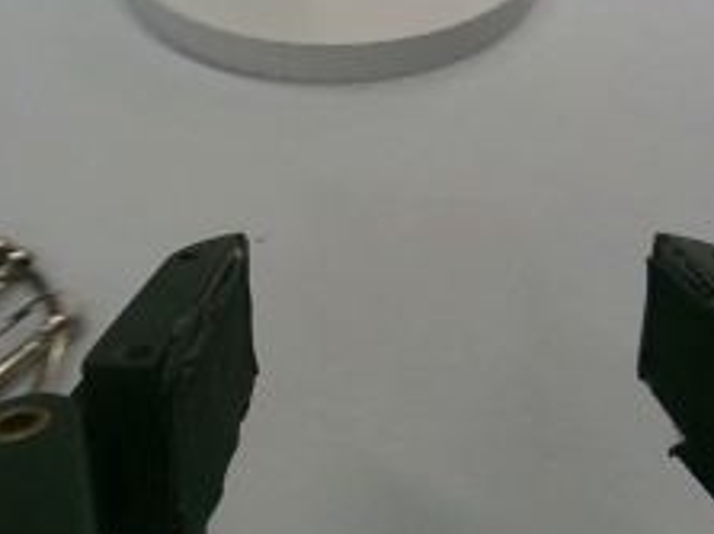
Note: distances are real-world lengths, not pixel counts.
What's the length of the vector from the spot at pixel (593,126) to the spot at pixel (651,506)?
Answer: 4.9 inches
How far off is the spot at pixel (395,356) from whoever took this picture?
Answer: 6.9 inches
Would you say the spot at pixel (651,506) is behind the spot at pixel (116,206), depth-wise, from the camera's view? Write 1 for yes and 0 for no.
Answer: 0
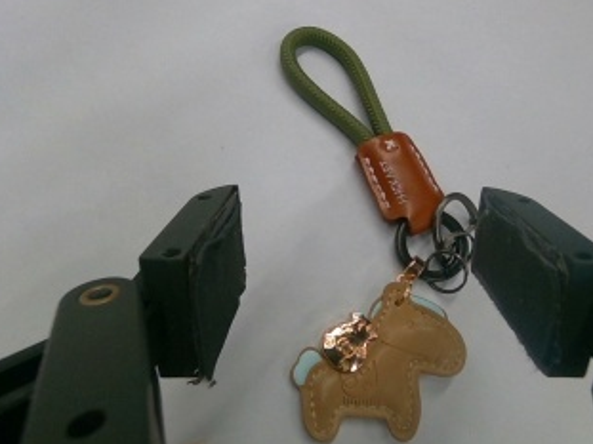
What's the length of the vector from the spot at pixel (132,326) to the horse keychain @ (378,366)?
Answer: 3.5 inches
How far off is the spot at pixel (256,183) from whoever took this picture?
Answer: 6.3 inches
Would you say the horse keychain @ (378,366) is behind the spot at pixel (159,343), depth-wise, from the camera's view? Write 1 for yes and 0 for no.
Answer: 1
